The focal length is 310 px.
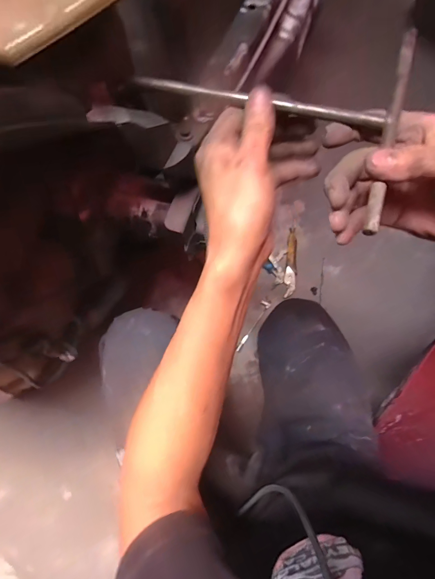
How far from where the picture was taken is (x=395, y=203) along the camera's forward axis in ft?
0.861

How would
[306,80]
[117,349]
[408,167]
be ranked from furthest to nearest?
[306,80] → [117,349] → [408,167]

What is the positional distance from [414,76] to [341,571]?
57.46 inches

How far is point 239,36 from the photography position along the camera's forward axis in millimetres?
370

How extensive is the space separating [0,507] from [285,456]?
758mm

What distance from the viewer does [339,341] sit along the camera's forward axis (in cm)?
63.6

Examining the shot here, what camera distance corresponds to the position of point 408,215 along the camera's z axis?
0.260 metres

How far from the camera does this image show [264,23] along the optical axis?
39.5cm

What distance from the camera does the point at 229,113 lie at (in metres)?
0.257

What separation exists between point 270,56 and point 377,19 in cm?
152.0

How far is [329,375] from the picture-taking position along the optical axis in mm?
579

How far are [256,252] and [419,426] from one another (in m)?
0.553

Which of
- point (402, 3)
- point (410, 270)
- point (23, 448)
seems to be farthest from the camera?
point (402, 3)

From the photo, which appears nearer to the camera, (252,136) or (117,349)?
(252,136)

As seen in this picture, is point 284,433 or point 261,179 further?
point 284,433

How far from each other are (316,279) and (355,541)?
721 millimetres

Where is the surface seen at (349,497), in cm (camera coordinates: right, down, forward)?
(13.7, 21.7, 32.7)

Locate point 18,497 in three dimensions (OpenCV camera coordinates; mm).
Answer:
(-496, 521, 785)

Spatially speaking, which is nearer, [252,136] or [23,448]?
[252,136]

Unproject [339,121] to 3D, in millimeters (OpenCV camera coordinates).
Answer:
(94, -130, 242)

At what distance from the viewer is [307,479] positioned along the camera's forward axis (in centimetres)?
38.9

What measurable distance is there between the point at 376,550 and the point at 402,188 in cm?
28.6

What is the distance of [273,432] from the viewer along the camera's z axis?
53.3 centimetres
